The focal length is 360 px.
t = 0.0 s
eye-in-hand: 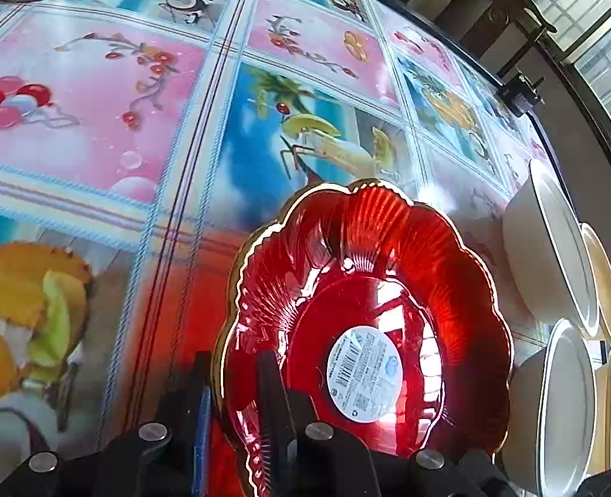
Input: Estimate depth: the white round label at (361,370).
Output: 153 millimeters or so.
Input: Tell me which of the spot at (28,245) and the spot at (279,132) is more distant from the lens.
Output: Looks like the spot at (279,132).
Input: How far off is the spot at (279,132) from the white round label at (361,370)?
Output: Looks like 128 millimeters.
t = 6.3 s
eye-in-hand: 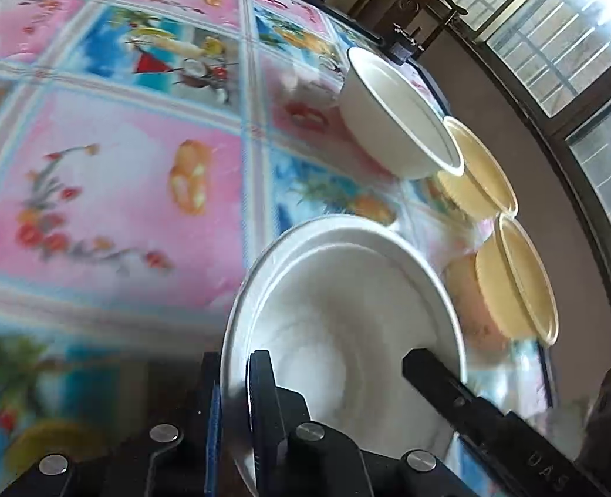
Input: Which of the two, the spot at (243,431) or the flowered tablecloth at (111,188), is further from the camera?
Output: The flowered tablecloth at (111,188) sits farther back.
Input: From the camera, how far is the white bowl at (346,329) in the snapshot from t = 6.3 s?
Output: 177 millimeters, roughly.
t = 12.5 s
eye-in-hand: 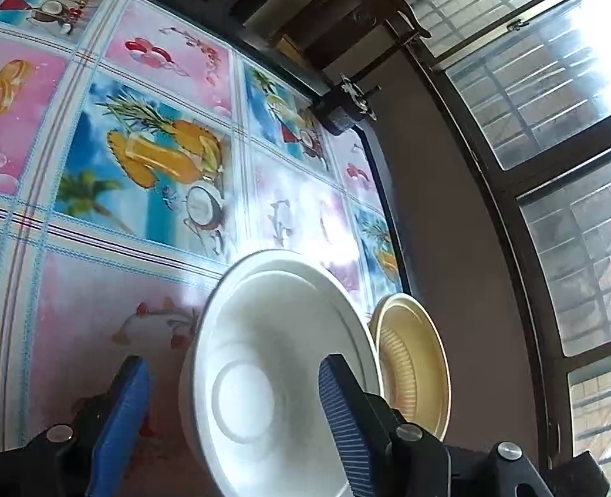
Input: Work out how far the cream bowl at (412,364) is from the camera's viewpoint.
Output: Around 346 millimeters.
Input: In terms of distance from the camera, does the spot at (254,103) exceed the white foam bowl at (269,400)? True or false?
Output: True
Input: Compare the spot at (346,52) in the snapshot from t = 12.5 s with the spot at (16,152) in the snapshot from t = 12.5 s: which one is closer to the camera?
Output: The spot at (16,152) in the snapshot from t = 12.5 s, I think.
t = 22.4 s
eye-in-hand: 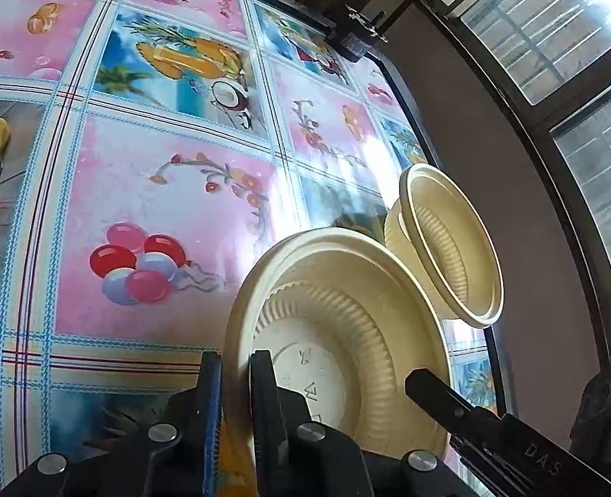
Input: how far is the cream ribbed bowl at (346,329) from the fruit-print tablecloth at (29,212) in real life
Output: About 175 millimeters, straight-line.
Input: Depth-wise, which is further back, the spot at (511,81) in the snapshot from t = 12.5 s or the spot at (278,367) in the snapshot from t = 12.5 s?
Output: The spot at (511,81) in the snapshot from t = 12.5 s, by depth.
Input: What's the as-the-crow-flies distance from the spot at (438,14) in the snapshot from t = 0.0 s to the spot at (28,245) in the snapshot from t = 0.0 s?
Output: It's about 1978 millimeters.
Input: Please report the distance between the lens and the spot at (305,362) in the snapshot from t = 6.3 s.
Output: Roughly 163 millimeters from the viewpoint.
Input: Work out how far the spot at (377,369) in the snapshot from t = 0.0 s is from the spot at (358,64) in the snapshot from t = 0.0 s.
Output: ~241 millimeters
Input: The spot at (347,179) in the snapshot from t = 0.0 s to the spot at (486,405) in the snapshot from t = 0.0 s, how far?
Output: It's about 143 millimeters.
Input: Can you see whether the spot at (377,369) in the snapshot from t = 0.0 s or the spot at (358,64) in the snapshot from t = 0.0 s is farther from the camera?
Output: The spot at (358,64) in the snapshot from t = 0.0 s, I'd say.
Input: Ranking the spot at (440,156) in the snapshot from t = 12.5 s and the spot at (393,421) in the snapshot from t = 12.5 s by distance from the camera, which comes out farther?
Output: That's the spot at (440,156) in the snapshot from t = 12.5 s.
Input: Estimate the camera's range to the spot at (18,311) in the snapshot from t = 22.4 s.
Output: Looks like 107 millimeters.
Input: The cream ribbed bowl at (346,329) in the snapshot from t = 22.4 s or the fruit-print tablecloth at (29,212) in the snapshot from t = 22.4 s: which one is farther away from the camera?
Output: I'd go with the cream ribbed bowl.
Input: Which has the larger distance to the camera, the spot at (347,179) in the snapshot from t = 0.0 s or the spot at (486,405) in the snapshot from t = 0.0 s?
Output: It would be the spot at (347,179) in the snapshot from t = 0.0 s.
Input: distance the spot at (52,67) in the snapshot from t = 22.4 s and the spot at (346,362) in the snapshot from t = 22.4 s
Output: Just about 253 millimeters.
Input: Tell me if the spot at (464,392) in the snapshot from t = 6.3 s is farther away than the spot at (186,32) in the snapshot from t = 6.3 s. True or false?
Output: False
